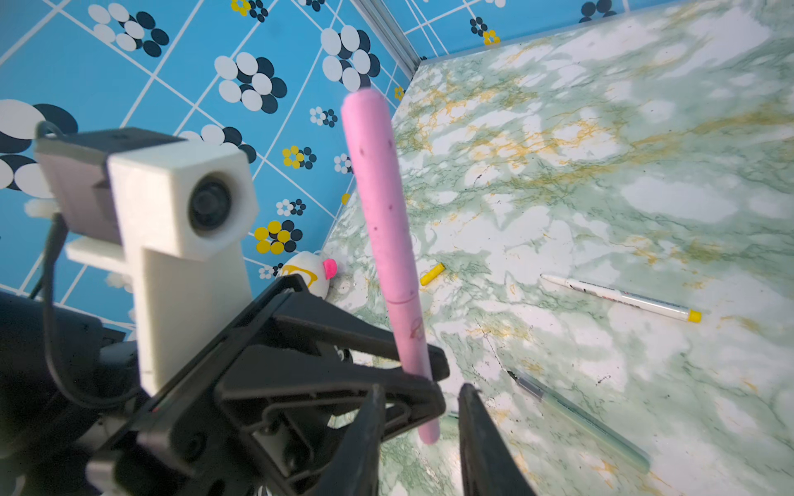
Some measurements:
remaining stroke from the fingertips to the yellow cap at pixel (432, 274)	277 millimeters
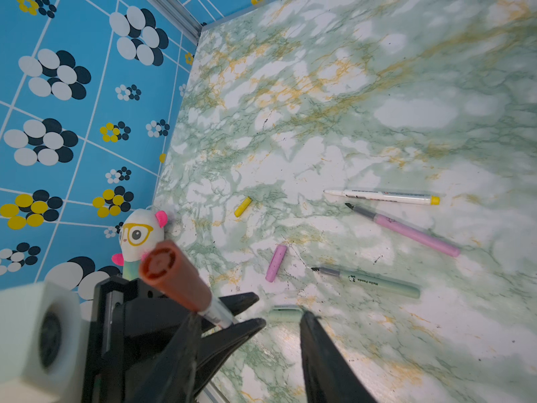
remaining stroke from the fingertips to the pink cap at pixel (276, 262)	205 millimeters
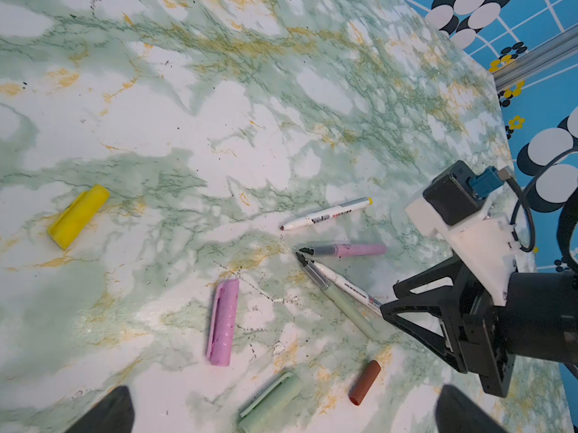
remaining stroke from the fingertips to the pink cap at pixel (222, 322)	109 millimeters
